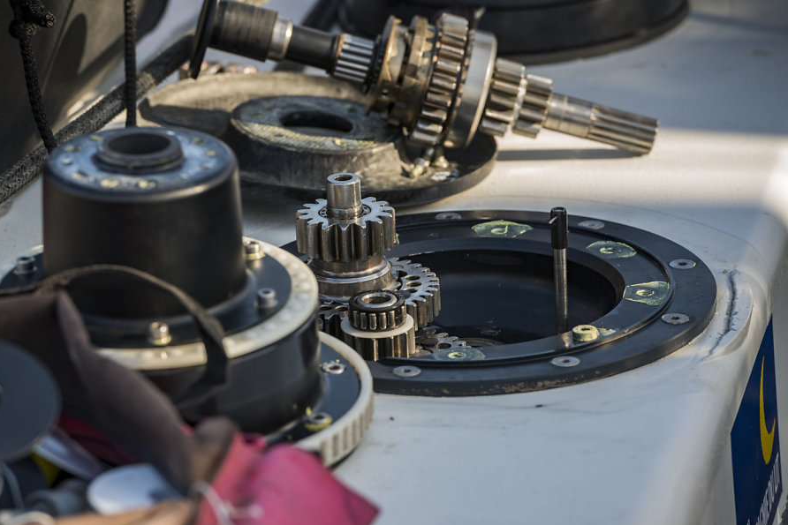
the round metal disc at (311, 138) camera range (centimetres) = 112.6
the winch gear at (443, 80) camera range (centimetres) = 108.2
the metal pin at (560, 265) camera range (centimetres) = 96.2
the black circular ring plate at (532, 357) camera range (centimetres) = 89.9
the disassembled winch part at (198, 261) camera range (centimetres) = 76.3
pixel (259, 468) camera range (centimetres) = 67.5
